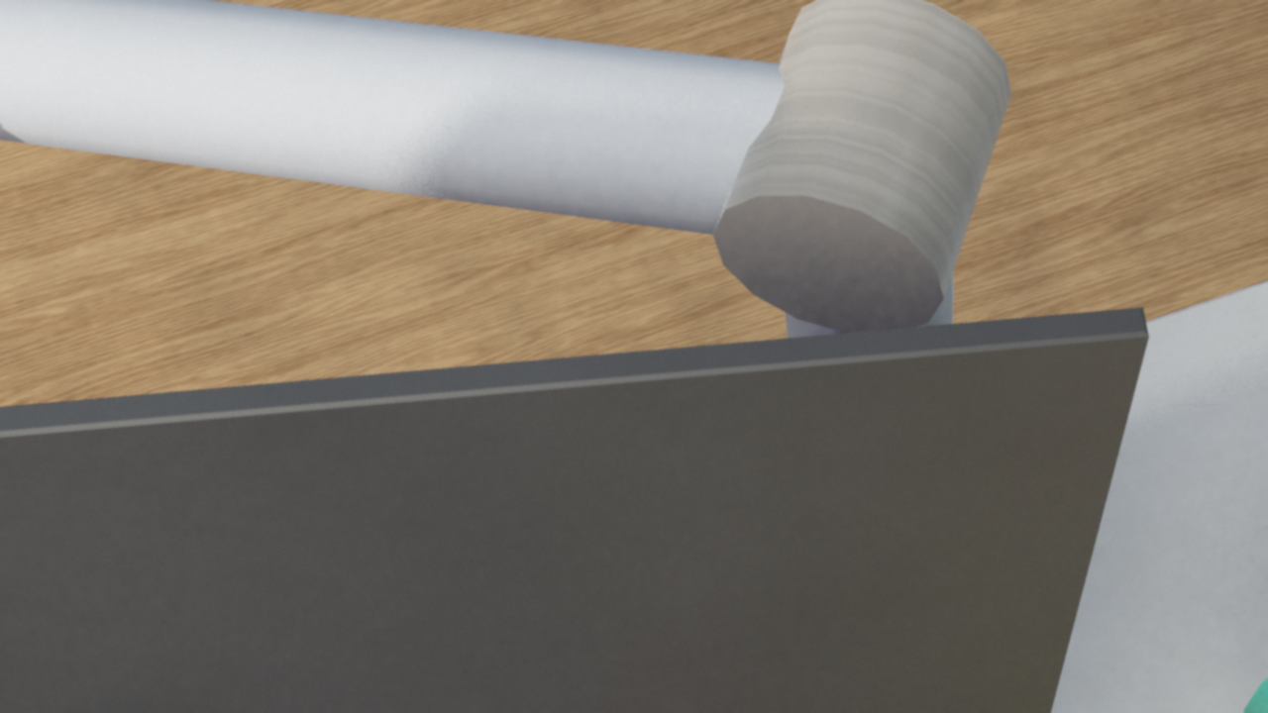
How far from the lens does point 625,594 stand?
78.8 centimetres

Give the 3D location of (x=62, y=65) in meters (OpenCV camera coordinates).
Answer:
(-0.172, -0.088, 0.915)

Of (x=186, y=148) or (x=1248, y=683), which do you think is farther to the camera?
(x=1248, y=683)

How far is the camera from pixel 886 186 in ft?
2.664

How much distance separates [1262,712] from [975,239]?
120.7 centimetres

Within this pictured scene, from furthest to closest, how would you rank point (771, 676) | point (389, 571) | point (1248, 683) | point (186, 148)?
1. point (1248, 683)
2. point (186, 148)
3. point (771, 676)
4. point (389, 571)

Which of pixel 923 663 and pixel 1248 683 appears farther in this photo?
pixel 1248 683

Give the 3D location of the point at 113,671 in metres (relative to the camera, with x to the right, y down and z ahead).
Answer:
(-0.138, 0.083, 0.800)

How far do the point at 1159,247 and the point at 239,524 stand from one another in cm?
156.1

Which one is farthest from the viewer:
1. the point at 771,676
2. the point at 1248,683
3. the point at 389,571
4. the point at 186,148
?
the point at 1248,683

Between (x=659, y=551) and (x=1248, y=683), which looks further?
(x=1248, y=683)

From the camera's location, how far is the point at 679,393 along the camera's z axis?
69.8 cm

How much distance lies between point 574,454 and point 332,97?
0.205 metres

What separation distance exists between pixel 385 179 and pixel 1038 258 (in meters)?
1.372

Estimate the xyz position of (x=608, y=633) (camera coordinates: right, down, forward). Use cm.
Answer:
(-0.7, 7.4, 80.8)

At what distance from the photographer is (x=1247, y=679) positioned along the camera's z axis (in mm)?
1198

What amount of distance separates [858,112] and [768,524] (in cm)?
12.7

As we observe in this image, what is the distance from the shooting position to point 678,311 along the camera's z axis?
2.194 m

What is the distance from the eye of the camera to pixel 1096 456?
29.32 inches

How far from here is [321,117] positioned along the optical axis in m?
0.885

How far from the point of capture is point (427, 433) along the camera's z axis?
0.704 meters

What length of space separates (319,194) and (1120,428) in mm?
1563

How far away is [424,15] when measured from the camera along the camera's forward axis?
2.330m
